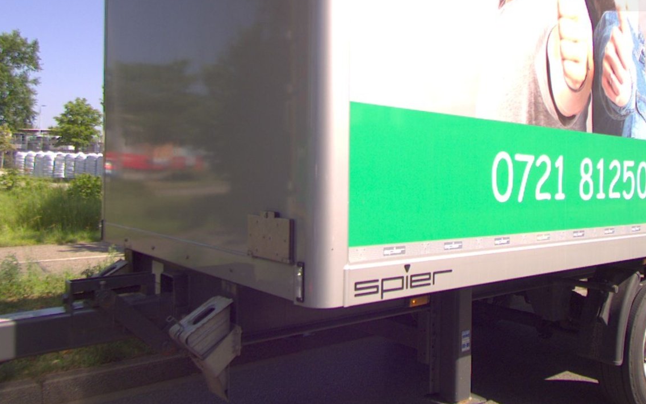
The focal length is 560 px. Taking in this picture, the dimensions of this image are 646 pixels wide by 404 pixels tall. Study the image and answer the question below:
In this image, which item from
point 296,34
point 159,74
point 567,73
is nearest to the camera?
point 296,34

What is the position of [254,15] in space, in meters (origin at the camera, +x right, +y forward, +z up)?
(-0.28, 2.31, 0.74)

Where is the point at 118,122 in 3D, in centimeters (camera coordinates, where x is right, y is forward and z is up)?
(-135, 381, 51)

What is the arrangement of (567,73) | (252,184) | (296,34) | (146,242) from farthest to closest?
(146,242)
(567,73)
(252,184)
(296,34)

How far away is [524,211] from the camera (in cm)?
249

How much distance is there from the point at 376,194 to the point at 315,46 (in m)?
0.54

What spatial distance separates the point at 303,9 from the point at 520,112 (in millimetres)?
1123

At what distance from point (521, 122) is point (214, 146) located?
1400 mm

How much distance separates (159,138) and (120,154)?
0.69m

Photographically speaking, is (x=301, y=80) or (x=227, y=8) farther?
(x=227, y=8)

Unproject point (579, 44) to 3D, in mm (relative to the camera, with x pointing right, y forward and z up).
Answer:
(1296, 2752, 767)

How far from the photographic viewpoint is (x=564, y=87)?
2.71 metres

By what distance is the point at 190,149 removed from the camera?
2814 mm

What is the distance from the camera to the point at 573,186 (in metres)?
2.77

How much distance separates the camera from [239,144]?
2421 mm

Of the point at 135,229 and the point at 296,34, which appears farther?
the point at 135,229

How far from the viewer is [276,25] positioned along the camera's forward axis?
217cm

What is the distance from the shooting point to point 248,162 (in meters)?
2.40

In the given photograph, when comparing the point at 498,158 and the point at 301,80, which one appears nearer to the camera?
the point at 301,80

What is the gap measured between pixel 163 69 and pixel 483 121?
6.00 ft

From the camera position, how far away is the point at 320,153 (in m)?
1.95

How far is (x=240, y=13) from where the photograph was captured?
240cm

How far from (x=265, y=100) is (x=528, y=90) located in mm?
1207
